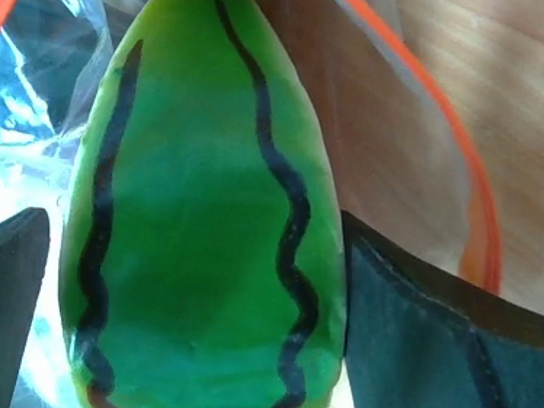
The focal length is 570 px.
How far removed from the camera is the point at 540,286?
0.433 ft

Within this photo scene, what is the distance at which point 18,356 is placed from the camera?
0.125 m

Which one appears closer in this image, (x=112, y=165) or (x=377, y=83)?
(x=112, y=165)

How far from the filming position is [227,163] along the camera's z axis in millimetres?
108

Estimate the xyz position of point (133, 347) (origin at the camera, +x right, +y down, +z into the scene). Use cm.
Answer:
(-2.6, 2.6, 10.4)

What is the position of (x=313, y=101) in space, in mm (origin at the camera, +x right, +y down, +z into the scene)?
(12, -30, 167)

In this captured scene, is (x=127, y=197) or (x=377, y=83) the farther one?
(x=377, y=83)

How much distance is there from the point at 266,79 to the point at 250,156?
0.060 feet

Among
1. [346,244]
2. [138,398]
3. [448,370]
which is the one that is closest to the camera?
[448,370]

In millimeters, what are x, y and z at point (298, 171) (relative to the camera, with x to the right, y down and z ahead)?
(5, -6, 110)

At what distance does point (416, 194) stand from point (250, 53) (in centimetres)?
5.9

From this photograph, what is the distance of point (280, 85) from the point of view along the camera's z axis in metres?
0.117

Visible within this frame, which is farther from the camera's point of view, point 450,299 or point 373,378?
point 373,378

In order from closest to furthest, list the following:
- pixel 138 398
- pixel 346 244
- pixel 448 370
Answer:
pixel 448 370 < pixel 138 398 < pixel 346 244

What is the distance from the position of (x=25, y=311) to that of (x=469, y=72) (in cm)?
11.2

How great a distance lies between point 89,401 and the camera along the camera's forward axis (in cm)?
10.5

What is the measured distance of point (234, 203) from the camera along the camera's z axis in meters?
0.108

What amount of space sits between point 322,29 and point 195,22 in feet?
0.141

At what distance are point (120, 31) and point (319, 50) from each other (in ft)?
0.181

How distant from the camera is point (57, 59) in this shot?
14.3 cm

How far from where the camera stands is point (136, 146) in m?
0.108

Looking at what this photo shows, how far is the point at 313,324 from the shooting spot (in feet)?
0.355

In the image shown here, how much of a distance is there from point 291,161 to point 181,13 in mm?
44
